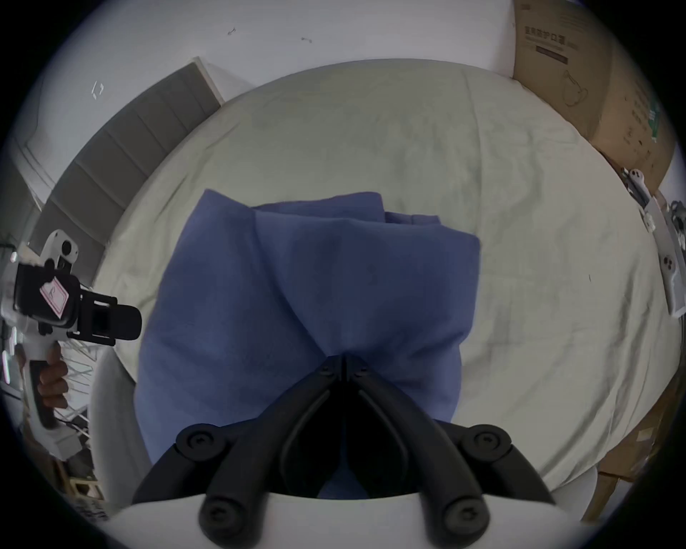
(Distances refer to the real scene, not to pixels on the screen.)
(1) Measure the straight-line distance from the spot at (193, 192) to the spot at (487, 320).
Solution: Best guess: 13.8 inches.
(2) Report the point-to-point distance between the spot at (411, 279) and the spot at (478, 367).
Solution: My estimate is 2.6 inches.
(3) Please report the distance between the lens and the spot at (249, 300).
Solution: 5.0 inches, roughly.
